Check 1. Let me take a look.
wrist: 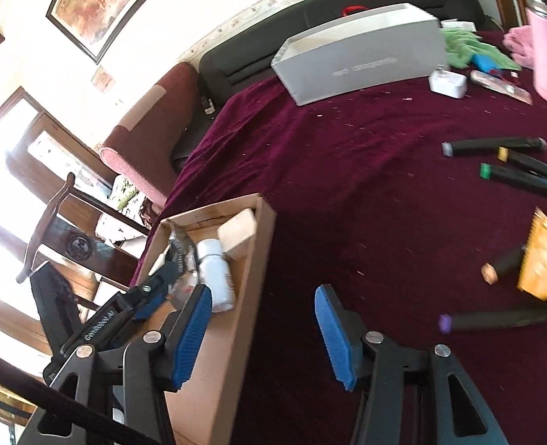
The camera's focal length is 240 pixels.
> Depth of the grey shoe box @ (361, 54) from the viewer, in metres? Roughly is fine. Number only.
0.3
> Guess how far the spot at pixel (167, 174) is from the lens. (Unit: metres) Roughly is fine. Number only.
1.3
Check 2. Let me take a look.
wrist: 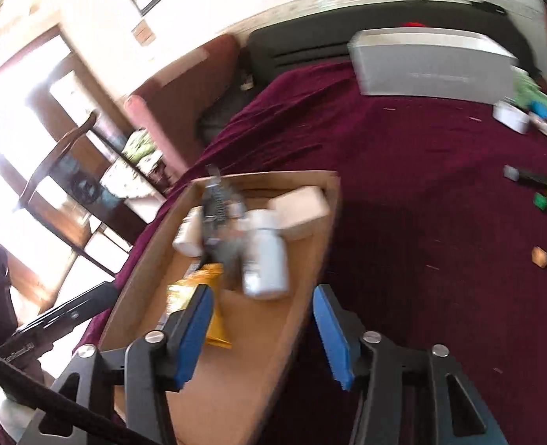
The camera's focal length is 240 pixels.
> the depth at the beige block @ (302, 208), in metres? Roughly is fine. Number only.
0.2
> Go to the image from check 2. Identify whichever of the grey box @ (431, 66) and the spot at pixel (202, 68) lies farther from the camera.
spot at pixel (202, 68)
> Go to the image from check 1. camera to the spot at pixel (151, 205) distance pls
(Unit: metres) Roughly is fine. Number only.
1.5
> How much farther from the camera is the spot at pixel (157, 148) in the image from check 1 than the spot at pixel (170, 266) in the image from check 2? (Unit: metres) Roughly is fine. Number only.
1.0
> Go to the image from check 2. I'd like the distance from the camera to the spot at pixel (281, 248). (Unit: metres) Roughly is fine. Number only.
0.2
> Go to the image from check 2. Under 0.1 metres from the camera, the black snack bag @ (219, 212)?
No.
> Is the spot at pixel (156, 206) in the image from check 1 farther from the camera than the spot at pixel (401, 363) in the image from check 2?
Yes.
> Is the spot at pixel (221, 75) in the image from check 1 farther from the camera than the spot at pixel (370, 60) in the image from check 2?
Yes.
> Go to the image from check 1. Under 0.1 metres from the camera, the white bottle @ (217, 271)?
No.
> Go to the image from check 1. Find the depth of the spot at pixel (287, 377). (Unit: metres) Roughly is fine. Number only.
0.2
